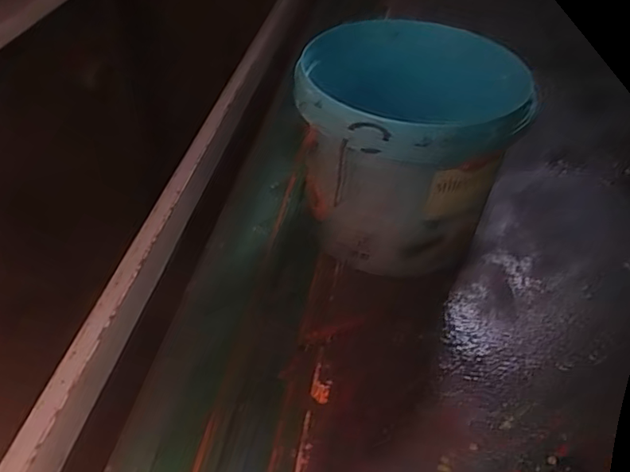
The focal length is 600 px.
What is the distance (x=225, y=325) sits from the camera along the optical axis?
0.47 meters

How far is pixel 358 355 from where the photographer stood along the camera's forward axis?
1.468 ft

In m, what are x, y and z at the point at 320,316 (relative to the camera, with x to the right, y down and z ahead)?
(0.004, 0.063, 0.469)

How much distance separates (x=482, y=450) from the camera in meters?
0.40

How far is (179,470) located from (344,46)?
35.7 cm

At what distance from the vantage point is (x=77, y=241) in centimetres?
147.7

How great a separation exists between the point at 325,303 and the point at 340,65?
20.6 cm

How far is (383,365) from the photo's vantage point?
17.43 inches

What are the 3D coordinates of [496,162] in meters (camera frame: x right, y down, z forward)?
(0.136, -0.055, 0.448)

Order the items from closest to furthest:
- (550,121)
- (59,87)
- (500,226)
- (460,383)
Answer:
1. (460,383)
2. (500,226)
3. (550,121)
4. (59,87)

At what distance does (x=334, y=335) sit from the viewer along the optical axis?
1.506ft

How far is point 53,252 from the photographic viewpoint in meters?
1.52

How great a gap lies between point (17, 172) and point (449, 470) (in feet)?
4.42

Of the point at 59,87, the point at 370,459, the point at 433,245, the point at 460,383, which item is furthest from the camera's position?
the point at 59,87

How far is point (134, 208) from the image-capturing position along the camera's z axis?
1471mm

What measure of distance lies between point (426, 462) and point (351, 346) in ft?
0.33

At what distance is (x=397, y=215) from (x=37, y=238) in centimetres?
129.5

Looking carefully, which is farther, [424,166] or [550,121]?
[550,121]

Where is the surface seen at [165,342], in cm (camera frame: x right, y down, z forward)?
(-11.3, 8.0, 45.1)

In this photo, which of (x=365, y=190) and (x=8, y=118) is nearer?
(x=365, y=190)

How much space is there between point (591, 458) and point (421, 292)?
0.17 metres

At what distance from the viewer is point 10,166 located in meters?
1.42
